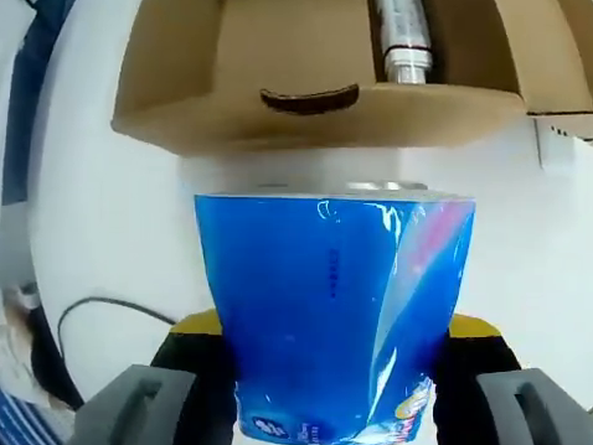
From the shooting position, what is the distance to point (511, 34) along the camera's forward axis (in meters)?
0.06

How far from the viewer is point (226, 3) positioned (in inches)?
5.80

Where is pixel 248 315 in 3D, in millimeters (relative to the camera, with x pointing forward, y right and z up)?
(74, -15, -28)

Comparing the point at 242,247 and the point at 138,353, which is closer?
the point at 242,247

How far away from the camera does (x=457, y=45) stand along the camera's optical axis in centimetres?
8.9

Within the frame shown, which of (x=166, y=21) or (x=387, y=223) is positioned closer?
(x=387, y=223)

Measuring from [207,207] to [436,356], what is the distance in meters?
0.09

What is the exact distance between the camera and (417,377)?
7.2cm

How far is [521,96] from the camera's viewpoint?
58 millimetres

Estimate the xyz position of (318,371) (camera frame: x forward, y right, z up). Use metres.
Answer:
(0.072, 0.006, -0.047)

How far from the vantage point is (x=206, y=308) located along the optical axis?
0.18 meters

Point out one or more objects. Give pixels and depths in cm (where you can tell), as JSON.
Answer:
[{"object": "blue soft pack", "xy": [336, 311], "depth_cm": 6.7}, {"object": "white table", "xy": [97, 206]}, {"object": "open cardboard box", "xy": [320, 113], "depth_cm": 7.6}]

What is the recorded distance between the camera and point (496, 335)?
6.8cm

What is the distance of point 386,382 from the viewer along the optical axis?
0.07 metres

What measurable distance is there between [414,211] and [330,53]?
138 millimetres

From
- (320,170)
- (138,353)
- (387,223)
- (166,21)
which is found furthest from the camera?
(138,353)

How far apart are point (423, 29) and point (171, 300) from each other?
0.25 m

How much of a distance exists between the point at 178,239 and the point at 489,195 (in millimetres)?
221
